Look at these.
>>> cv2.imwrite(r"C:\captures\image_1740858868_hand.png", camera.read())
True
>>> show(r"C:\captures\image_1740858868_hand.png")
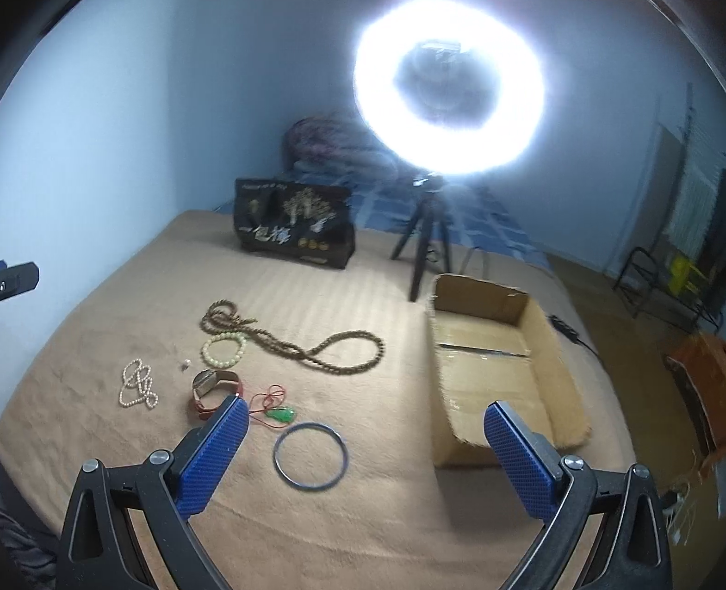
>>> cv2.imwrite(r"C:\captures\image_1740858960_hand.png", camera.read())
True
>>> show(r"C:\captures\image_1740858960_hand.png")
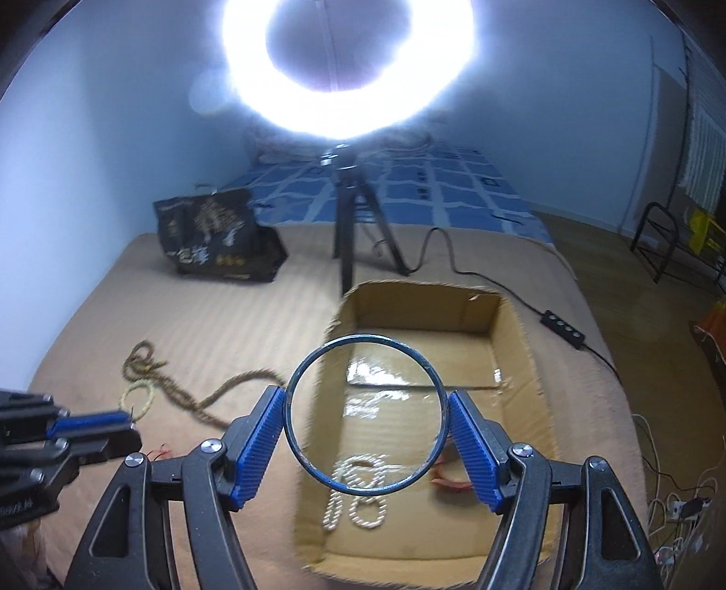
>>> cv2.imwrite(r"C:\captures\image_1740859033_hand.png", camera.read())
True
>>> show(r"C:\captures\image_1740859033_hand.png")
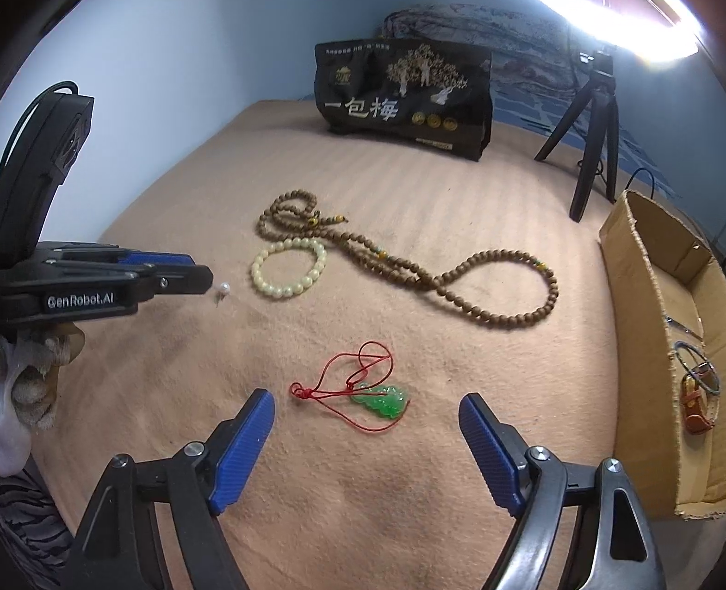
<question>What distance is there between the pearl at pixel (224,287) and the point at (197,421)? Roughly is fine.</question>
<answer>About 0.10 m, straight-line.</answer>
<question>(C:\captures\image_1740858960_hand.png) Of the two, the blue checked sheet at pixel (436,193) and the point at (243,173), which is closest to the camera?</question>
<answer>Pretty sure it's the blue checked sheet at pixel (436,193).</answer>
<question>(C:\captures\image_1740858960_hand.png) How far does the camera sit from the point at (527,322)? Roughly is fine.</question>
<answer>Close to 0.33 m.</answer>
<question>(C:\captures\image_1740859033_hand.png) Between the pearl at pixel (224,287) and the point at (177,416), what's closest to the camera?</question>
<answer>That would be the point at (177,416).</answer>
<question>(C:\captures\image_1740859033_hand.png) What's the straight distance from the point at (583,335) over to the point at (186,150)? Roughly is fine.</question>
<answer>Just about 0.62 m.</answer>
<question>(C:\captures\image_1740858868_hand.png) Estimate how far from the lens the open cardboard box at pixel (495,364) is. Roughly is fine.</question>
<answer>0.35 m, roughly.</answer>
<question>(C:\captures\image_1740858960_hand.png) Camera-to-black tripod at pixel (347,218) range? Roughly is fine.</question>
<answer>Estimated at 0.32 m.</answer>
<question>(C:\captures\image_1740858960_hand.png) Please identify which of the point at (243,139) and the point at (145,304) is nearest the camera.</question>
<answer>The point at (145,304) is closer.</answer>
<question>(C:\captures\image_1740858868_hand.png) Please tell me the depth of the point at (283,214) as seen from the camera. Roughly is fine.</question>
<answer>I'd say 0.48 m.</answer>
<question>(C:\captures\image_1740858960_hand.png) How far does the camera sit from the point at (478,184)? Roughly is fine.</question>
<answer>Approximately 0.80 m.</answer>
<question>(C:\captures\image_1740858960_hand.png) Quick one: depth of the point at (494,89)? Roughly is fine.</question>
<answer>The point at (494,89) sits about 1.07 m away.</answer>
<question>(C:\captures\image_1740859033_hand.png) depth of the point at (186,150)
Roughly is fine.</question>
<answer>About 0.41 m.</answer>
